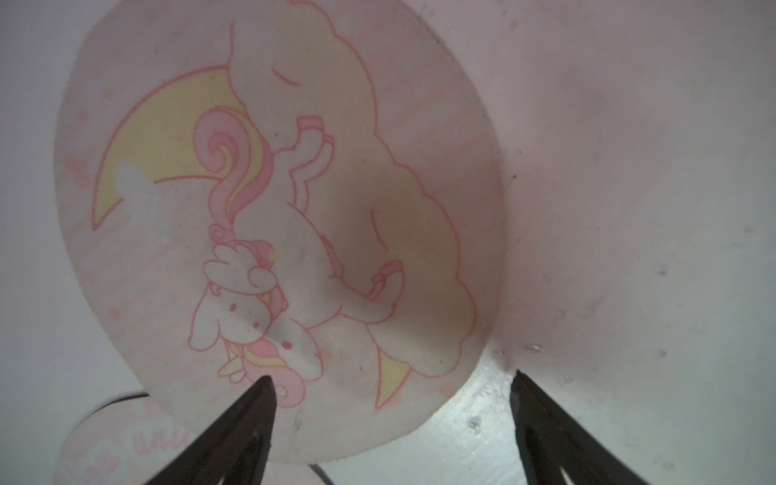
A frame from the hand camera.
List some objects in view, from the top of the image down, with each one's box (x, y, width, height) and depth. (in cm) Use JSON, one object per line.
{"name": "pink unicorn coaster", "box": [55, 0, 450, 463], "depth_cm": 9.8}
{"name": "pink unicorn coaster", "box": [53, 397, 271, 88], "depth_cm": 13.6}

